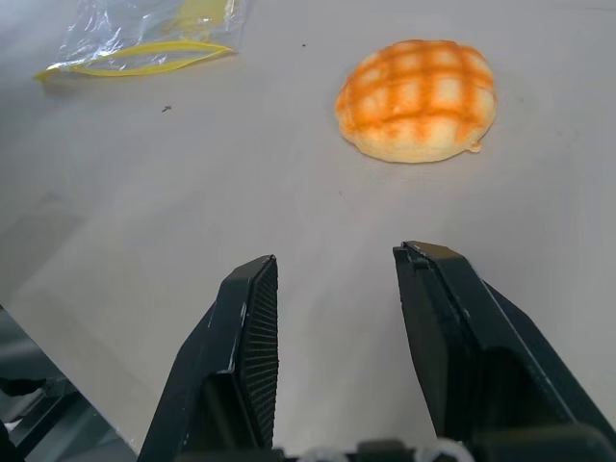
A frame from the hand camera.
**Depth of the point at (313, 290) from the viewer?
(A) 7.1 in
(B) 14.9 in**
A

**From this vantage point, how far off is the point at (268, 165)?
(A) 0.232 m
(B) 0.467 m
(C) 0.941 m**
A

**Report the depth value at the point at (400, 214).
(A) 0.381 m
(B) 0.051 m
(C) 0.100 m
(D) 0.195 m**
D

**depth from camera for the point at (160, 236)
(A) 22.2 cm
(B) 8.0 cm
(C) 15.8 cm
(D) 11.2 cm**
A

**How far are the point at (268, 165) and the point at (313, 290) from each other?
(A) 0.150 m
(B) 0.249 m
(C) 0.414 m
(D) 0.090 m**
D

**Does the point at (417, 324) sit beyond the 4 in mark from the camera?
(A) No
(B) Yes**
A

